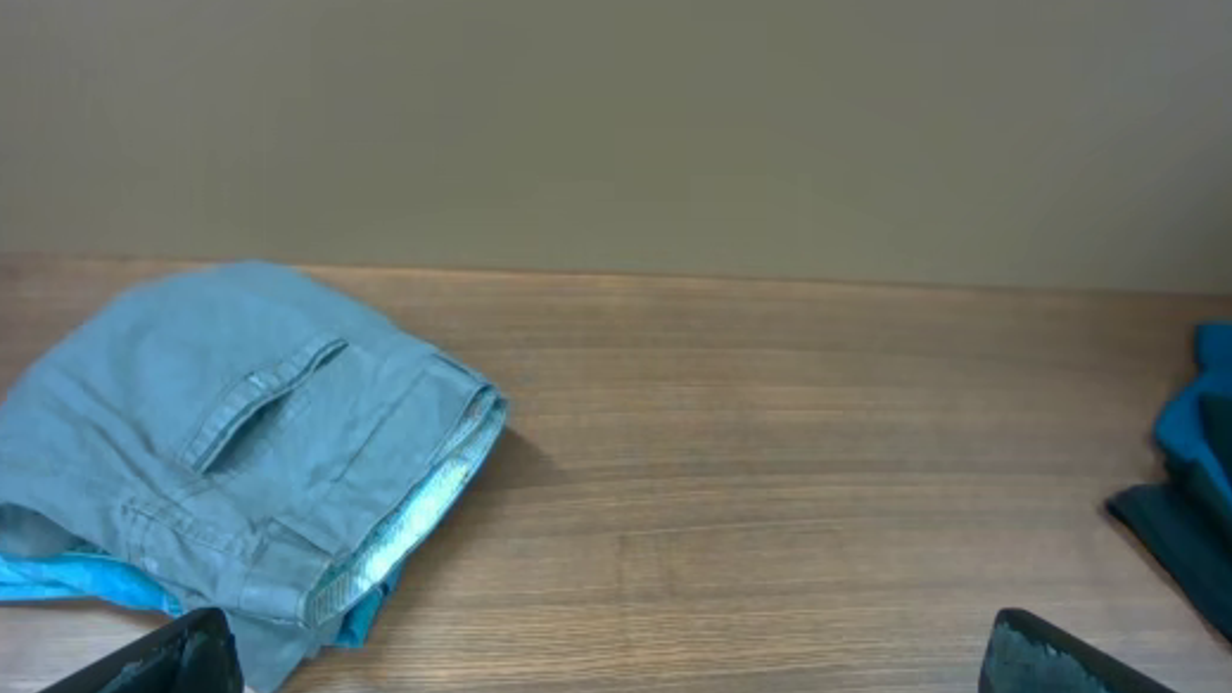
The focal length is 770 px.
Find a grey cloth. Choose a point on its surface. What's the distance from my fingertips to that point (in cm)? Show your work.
Where the fingertips would meet: pixel (608, 647), depth ≈ 9.5 cm
Grey cloth: pixel (243, 440), depth ≈ 47.3 cm
Ahead = object depth - fingertip depth = 47.3 - 9.5 = 37.8 cm
Right of the fingertips ≈ -22.9 cm
Down from the fingertips ≈ 0.6 cm
Straight-line distance = √(ahead² + right² + down²) = √(37.8² + (-22.9)² + 0.6²) = 44.2 cm
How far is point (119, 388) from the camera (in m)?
0.460
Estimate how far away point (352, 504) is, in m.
0.472
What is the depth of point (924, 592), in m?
0.552
